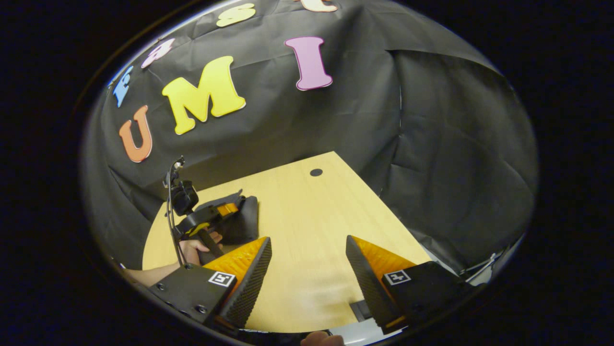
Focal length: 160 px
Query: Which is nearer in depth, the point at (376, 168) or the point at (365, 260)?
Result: Closer: the point at (365, 260)
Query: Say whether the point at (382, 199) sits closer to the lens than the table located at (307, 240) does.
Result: no
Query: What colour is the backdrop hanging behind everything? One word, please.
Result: Black
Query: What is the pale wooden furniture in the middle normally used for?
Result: Working or putting things on
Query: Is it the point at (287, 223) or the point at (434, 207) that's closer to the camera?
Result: I'd say the point at (287, 223).
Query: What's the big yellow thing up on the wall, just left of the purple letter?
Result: It's a yellow cut-out of the letter M.
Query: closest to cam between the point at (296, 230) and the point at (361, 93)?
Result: Closer: the point at (296, 230)
